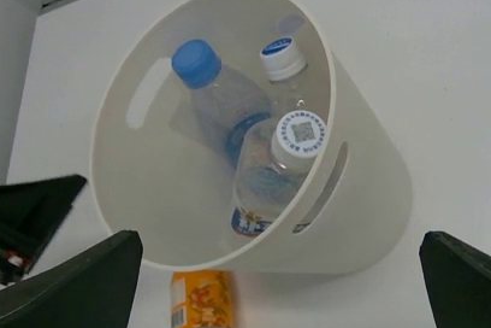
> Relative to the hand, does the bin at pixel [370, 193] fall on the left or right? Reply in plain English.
The side of the gripper that the bin at pixel [370, 193] is on is the right.
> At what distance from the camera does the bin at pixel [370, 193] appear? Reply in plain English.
The camera sees the bin at pixel [370, 193] at a depth of 34 cm.
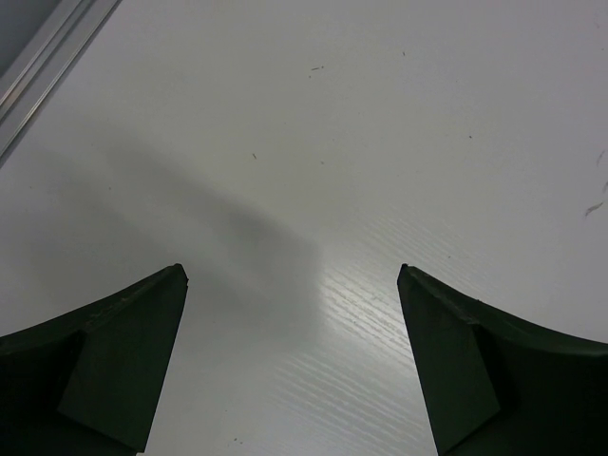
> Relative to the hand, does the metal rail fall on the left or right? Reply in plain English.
The side of the gripper that the metal rail is on is the left.
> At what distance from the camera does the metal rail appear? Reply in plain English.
The camera sees the metal rail at a depth of 22 cm.
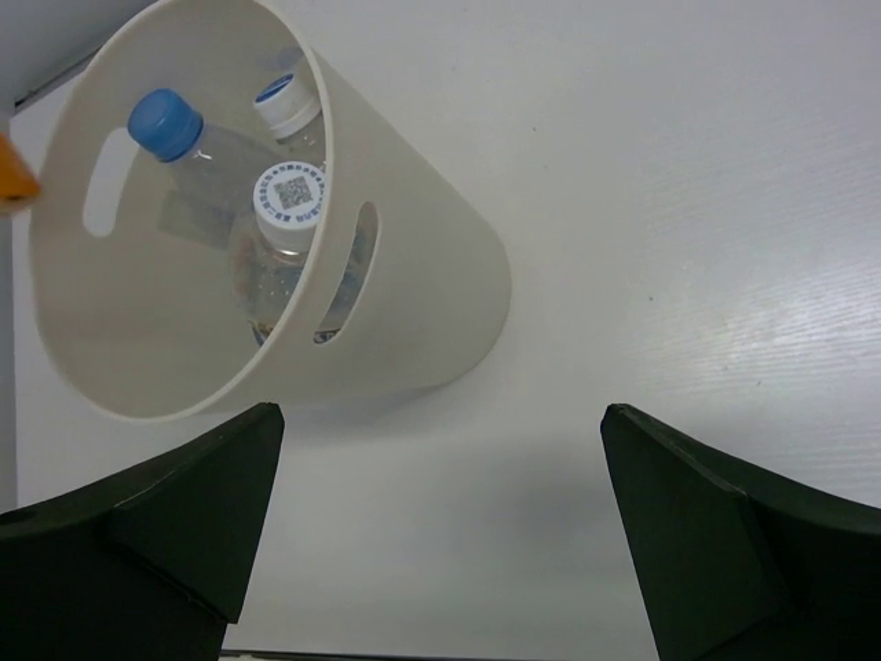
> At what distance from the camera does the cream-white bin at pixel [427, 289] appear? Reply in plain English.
The camera sees the cream-white bin at pixel [427, 289] at a depth of 28 cm.
